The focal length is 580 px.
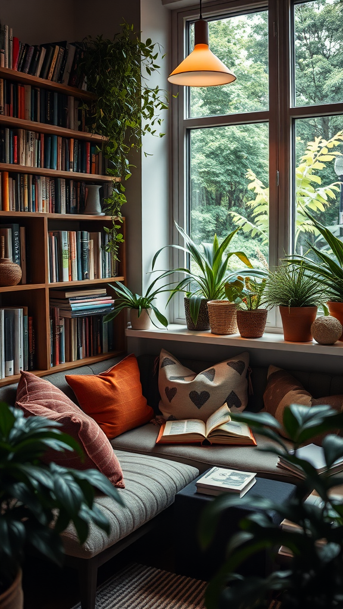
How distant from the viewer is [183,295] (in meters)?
3.63

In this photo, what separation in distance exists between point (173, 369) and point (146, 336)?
0.98 ft

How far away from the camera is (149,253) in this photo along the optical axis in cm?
348

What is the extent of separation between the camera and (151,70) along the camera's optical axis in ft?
10.9

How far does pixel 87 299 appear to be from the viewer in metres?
3.15

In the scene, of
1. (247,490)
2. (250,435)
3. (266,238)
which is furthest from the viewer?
(266,238)

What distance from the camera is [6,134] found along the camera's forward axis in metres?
2.71

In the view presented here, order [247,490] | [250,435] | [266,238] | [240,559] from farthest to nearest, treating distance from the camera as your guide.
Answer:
1. [266,238]
2. [250,435]
3. [247,490]
4. [240,559]

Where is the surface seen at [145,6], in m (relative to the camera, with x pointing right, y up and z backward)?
(-0.15, 1.70, -3.28)

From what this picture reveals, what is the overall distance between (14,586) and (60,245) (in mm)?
2088

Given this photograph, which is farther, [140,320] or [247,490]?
[140,320]

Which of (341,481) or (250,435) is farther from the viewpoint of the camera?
(250,435)

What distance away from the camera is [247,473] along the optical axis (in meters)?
2.40

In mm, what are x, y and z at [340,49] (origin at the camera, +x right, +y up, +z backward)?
(883, 1333, -3010)

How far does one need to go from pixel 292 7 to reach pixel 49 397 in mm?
2413

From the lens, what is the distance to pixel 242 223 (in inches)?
133

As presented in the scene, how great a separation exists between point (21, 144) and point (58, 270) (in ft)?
2.13

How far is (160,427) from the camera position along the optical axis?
9.94 ft

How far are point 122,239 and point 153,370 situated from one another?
2.55ft

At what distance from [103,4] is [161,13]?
13.5 inches

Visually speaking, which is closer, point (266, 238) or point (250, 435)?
point (250, 435)

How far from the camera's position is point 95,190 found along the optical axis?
10.4ft

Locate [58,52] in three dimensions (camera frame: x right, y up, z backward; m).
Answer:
(-0.58, 1.29, -2.95)
